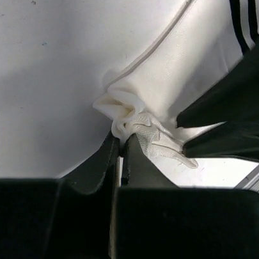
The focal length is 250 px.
[request] Relative to the TCP, is the white sock at (x=187, y=61) off to the right? Return a boolean.
[reply] True
[request] how far forward along the tool axis is the white sock at (x=187, y=61) relative to the finger tips
Use a full sentence.
[reply] The fingertips would draw even with the white sock at (x=187, y=61) after a forward move of 4.8 centimetres.
